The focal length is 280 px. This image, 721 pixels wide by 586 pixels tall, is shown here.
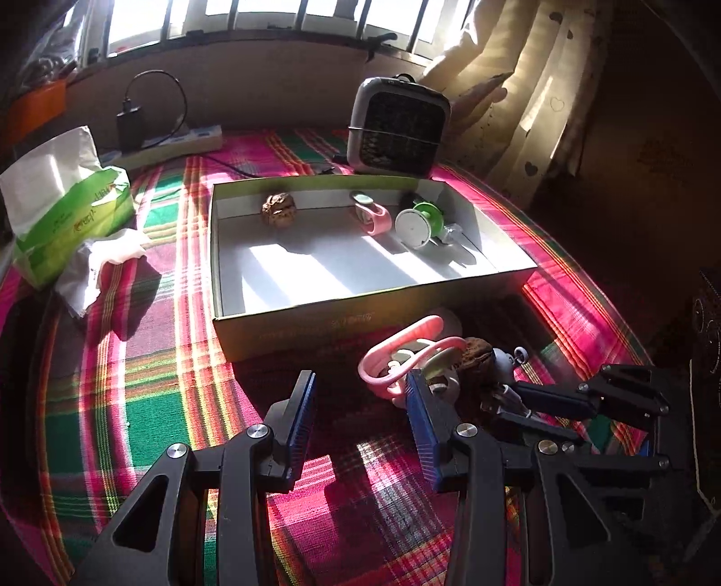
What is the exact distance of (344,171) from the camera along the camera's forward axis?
31.9cm

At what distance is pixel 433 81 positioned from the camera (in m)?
0.451

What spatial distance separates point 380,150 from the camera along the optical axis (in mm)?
291

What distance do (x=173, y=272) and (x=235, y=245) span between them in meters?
0.052

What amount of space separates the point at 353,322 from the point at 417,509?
0.335 ft

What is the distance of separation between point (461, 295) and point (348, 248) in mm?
93

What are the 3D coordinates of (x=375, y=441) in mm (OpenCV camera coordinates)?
(8, 66, 124)

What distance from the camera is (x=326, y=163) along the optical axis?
0.335 meters

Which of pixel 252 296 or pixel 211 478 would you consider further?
pixel 252 296

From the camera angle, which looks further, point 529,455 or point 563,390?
point 563,390

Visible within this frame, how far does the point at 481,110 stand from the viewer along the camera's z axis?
1.588 ft

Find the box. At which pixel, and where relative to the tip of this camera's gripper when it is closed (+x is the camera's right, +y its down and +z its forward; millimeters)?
(360, 315), offset (1, -30, 14)

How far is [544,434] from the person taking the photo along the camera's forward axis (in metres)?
0.107

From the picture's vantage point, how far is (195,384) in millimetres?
121

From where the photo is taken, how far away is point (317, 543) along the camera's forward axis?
0.283ft

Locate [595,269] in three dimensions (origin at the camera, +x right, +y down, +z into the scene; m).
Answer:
(0.837, -0.132, 0.719)

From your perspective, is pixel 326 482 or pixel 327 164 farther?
pixel 327 164

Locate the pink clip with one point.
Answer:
(414, 331)

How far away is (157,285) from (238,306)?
68mm
